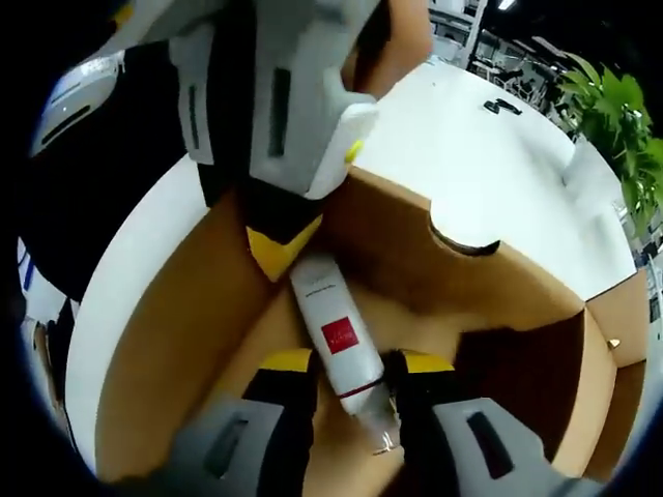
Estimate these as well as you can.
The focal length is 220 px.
Can you tell how far the surface at (283, 263) is from the camera?
(A) 3.8in (B) 31.3in (C) 15.5in (D) 7.6in
Answer:
(A) 3.8in
Can you tell how far the surface at (210, 231) is from the camera?
(A) 1.4in (B) 2.7in
Answer:
(B) 2.7in
Can you tell how far the surface at (206, 366) is from the camera?
(A) 8.4in (B) 3.7in (C) 5.6in (D) 2.5in
Answer:
(B) 3.7in
Can you tell how far the surface at (215, 376) is from the camera?
(A) 2.3in (B) 1.2in (C) 4.2in (D) 0.7in
Answer:
(C) 4.2in
